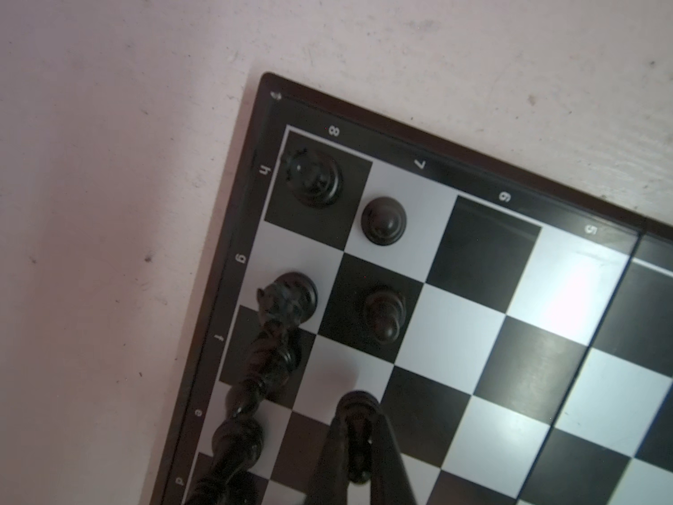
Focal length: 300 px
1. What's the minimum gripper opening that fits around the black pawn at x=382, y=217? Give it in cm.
1.5
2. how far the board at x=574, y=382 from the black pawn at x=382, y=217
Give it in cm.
9.3
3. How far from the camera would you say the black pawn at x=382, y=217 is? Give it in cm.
9.9
